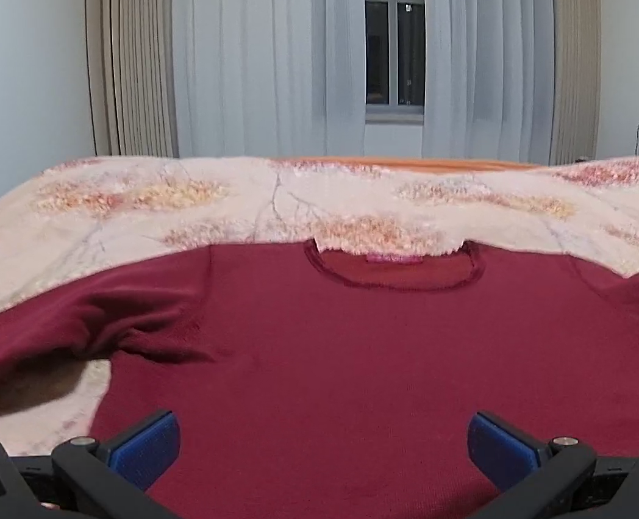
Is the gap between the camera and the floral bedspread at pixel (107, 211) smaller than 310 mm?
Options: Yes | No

No

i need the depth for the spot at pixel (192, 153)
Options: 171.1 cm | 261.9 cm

261.9 cm

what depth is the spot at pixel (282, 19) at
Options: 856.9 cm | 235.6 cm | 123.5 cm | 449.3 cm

235.6 cm

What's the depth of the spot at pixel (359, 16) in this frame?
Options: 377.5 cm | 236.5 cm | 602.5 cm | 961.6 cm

236.5 cm

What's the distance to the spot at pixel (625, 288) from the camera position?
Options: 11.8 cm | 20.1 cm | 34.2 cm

34.2 cm

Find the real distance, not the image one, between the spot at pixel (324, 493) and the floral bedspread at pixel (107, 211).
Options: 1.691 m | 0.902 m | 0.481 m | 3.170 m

0.481 m

